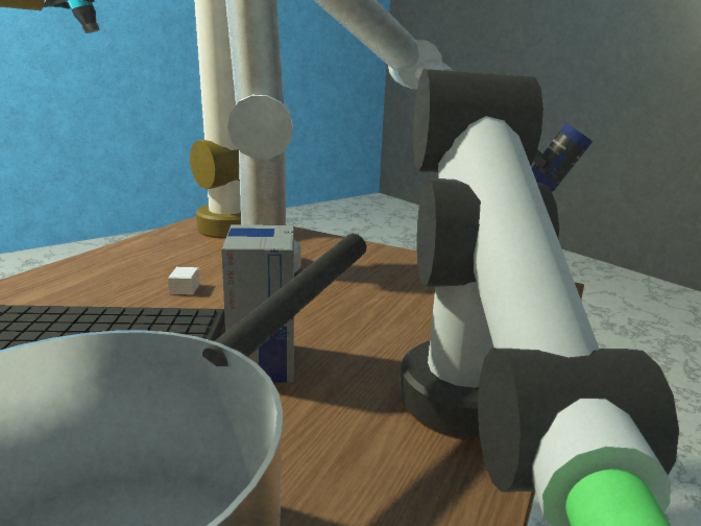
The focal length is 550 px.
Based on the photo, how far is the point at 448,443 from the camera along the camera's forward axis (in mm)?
440

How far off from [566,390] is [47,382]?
313 mm

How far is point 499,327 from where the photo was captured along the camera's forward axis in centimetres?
36.3

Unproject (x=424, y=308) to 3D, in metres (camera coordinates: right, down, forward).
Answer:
(0.092, 0.056, 0.676)

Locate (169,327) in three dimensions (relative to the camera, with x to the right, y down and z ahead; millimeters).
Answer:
(-184, 66, 580)

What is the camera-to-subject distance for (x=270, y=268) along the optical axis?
1.558 feet

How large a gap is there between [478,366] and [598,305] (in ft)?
7.376

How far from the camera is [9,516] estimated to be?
362 millimetres

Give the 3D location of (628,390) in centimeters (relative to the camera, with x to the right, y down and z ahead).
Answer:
(16.1, 7.4, 30.5)

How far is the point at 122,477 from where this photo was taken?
1.296ft

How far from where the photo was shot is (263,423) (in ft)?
1.070

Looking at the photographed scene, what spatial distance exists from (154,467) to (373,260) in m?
0.489

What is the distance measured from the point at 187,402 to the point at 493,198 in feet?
0.836

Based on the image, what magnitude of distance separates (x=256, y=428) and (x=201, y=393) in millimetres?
51

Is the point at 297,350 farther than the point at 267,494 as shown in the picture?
Yes

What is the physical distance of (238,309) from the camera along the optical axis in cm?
48.6

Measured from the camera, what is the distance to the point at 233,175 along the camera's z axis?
34.49 inches

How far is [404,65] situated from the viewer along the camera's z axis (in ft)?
2.882

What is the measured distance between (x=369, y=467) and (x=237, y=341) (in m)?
0.147
